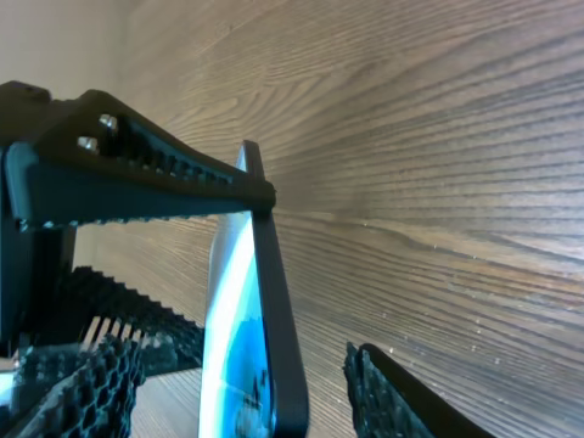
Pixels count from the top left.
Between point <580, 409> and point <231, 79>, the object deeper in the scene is point <231, 79>.
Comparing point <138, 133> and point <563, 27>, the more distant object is point <563, 27>.
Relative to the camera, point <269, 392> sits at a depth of 3.2 in.
